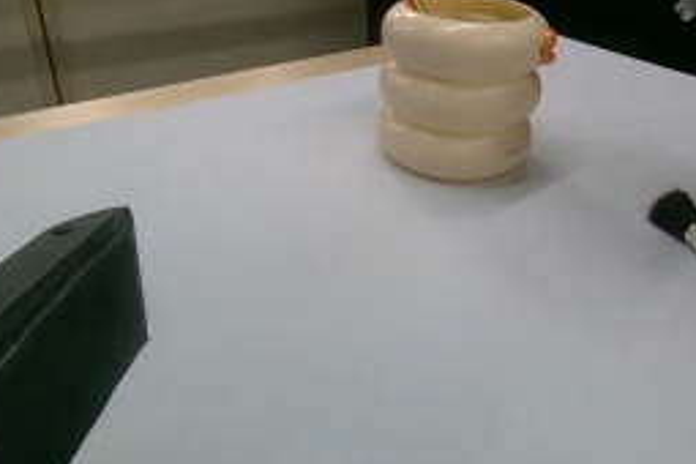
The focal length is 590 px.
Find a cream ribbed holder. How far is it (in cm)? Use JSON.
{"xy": [457, 72], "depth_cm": 33.4}
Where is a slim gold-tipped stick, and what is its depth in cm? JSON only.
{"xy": [413, 1], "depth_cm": 36.6}
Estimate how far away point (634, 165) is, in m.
0.40
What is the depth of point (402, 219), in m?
0.33
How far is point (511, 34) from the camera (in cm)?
32.7
